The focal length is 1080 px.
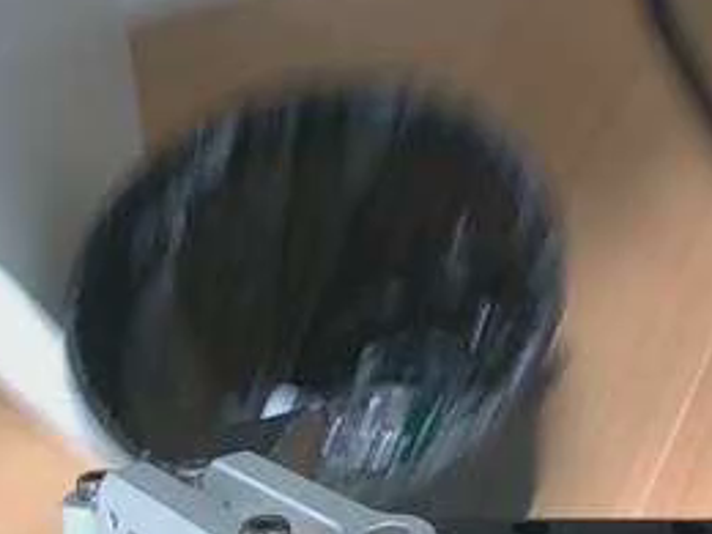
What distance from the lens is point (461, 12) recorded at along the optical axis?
98.3 cm

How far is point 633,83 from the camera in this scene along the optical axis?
895 mm

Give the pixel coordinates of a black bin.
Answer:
[313,283]

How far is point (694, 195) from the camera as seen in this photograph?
826 millimetres

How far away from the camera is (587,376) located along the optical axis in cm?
76.6

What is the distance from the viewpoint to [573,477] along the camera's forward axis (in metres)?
0.730
